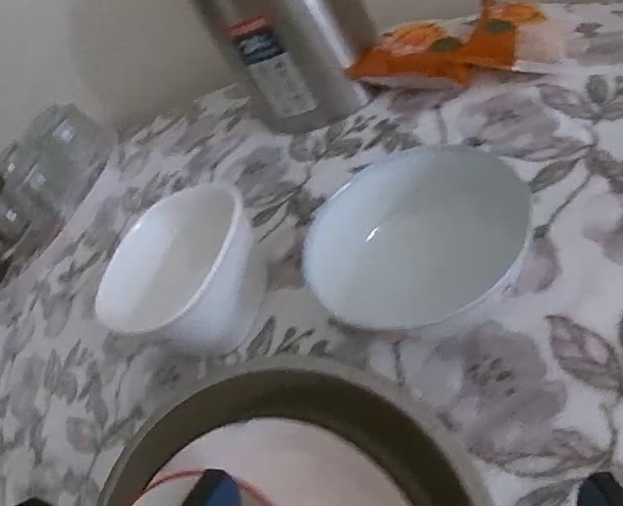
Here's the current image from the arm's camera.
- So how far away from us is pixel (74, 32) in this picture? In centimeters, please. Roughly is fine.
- Somewhere near 57 cm.
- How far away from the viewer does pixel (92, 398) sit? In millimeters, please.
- Depth: 358 mm.
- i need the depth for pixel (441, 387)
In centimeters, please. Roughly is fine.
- Around 23 cm.
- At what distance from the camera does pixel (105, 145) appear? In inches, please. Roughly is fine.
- 24 in or so.
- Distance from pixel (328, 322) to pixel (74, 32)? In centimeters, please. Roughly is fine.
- Estimated: 55 cm.
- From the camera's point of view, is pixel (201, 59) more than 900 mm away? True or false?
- False.
